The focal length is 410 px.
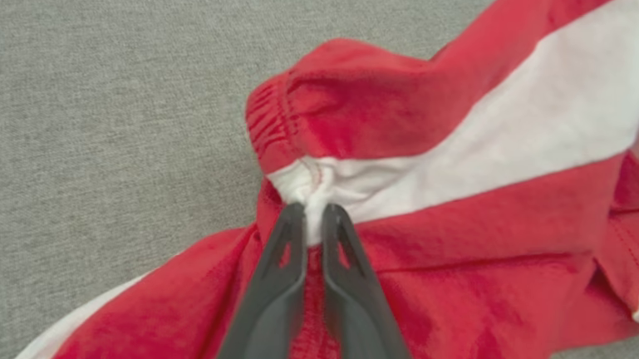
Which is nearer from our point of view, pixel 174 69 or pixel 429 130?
pixel 429 130

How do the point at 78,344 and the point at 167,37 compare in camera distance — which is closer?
the point at 78,344

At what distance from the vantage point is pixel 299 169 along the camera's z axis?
104 millimetres

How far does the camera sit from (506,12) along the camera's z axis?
10.7 cm

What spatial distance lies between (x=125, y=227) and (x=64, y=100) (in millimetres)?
62

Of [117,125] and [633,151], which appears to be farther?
[117,125]

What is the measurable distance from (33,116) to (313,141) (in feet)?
0.382

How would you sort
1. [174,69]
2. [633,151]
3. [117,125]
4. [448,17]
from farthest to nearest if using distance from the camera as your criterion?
1. [448,17]
2. [174,69]
3. [117,125]
4. [633,151]

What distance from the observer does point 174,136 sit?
0.515 ft

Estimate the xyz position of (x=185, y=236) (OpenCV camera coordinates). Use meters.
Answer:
(-0.046, 0.019, 0.137)

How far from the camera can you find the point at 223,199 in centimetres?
14.8

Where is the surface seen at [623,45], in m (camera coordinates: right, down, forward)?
(0.078, -0.034, 0.106)

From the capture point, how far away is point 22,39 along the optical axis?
168 mm

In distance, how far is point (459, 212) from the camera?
108 mm

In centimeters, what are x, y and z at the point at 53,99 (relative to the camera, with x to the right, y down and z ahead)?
(-10.4, -3.2, 15.4)

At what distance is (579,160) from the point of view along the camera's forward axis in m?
0.108

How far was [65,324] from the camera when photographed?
0.364 ft

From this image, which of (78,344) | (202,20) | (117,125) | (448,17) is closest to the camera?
(78,344)

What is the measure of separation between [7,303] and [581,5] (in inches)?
7.08

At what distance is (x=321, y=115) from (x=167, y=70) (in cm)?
10.0

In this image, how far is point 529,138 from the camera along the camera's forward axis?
107 millimetres

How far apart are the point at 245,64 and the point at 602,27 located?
5.27 inches

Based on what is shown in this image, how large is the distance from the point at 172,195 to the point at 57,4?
0.391 feet
